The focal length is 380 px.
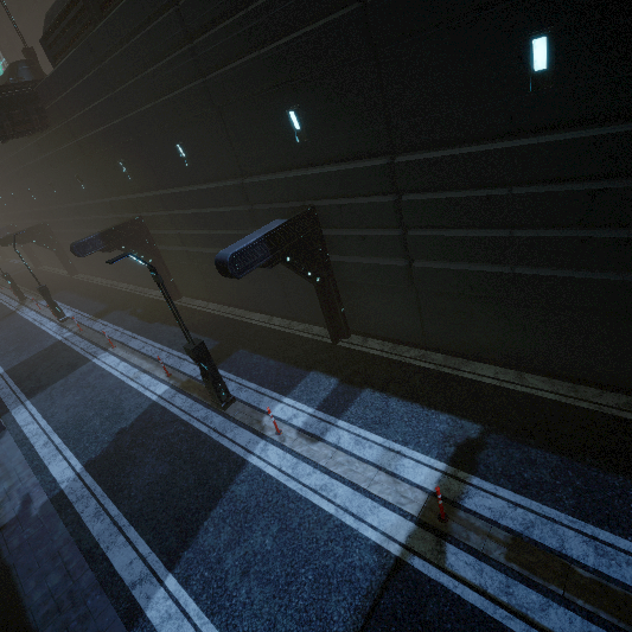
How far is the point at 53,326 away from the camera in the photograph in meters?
23.6

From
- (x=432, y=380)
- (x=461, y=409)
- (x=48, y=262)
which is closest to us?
(x=461, y=409)

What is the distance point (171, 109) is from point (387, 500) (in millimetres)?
14019

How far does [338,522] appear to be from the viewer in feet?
26.7

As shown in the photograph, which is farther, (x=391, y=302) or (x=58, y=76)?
(x=58, y=76)

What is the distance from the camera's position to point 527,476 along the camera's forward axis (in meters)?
7.85

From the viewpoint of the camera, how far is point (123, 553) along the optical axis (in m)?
8.95

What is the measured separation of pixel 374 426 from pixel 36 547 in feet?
29.8

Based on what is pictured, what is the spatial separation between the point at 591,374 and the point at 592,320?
61.1 inches

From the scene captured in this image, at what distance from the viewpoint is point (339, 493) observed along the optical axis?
8679mm

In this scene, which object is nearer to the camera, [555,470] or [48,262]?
[555,470]

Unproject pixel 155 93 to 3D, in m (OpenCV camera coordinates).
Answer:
(-5.70, -7.94, 13.28)

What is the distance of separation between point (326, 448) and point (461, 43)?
30.8ft

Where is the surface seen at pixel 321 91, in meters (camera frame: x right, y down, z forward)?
(0.15, -5.70, 9.47)

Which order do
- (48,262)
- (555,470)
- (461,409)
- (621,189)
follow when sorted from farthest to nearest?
1. (48,262)
2. (461,409)
3. (555,470)
4. (621,189)

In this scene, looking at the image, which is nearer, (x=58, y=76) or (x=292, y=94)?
(x=292, y=94)

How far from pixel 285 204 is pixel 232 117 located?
3135mm

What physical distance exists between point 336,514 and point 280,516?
1287mm

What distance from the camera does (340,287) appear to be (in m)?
13.1

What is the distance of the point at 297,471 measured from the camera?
952cm

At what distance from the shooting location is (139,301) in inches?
912

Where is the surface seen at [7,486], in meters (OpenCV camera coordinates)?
(-9.63, 5.31, 12.06)

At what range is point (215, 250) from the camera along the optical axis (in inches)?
662
